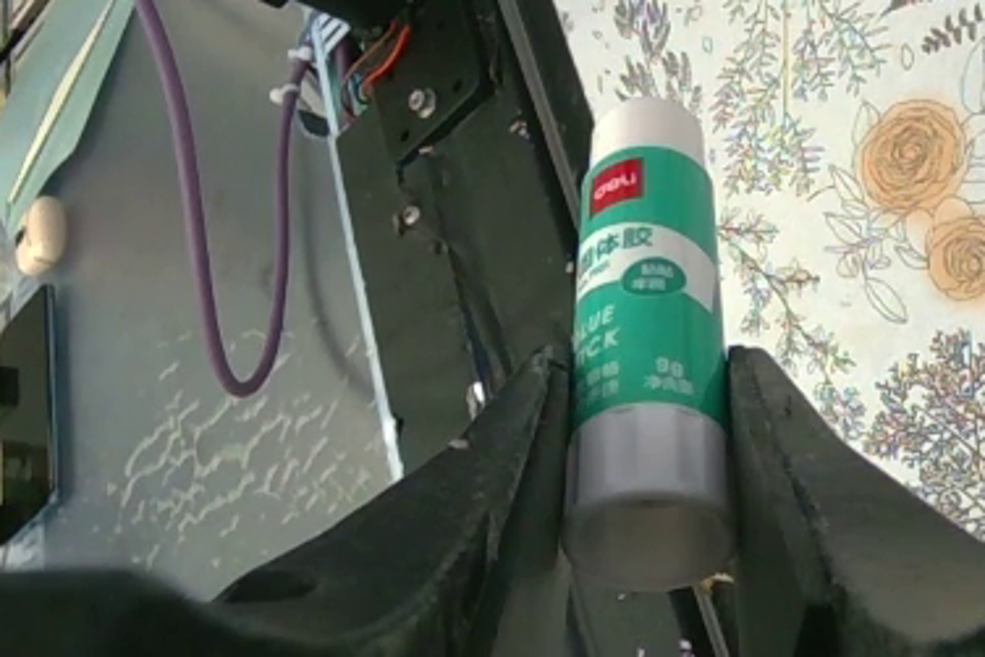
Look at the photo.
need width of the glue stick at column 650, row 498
0.018 meters
